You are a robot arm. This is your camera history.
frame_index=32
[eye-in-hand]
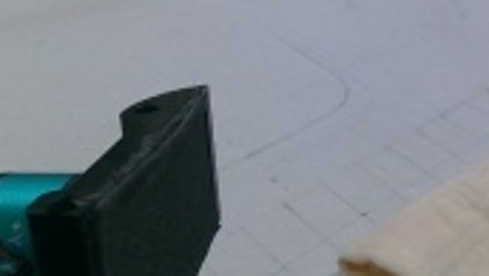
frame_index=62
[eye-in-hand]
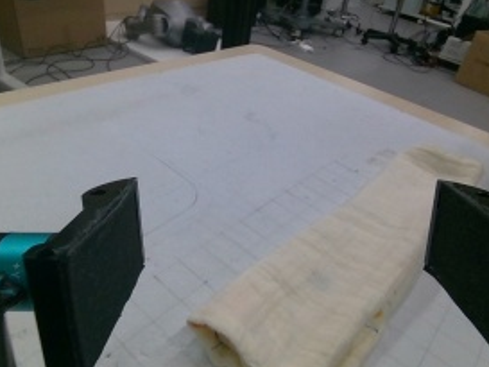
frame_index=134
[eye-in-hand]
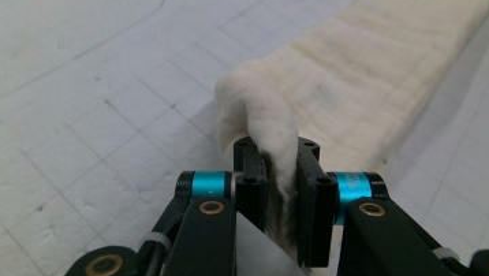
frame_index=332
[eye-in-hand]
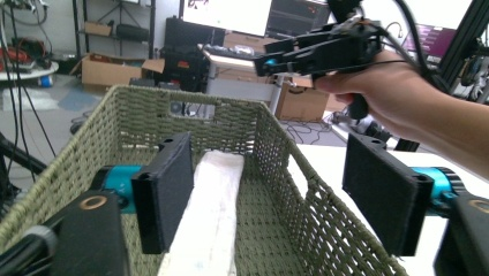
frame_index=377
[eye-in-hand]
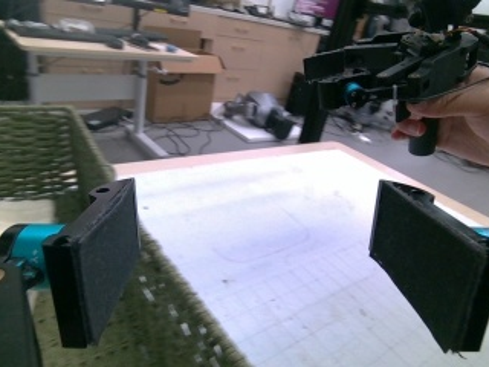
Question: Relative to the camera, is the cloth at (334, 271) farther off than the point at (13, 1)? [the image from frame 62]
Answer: nope

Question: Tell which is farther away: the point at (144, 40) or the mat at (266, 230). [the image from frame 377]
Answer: My answer is the point at (144, 40).

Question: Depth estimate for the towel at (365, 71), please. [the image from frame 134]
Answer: That's 14.6 cm.

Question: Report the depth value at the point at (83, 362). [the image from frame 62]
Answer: Close to 7.1 cm.

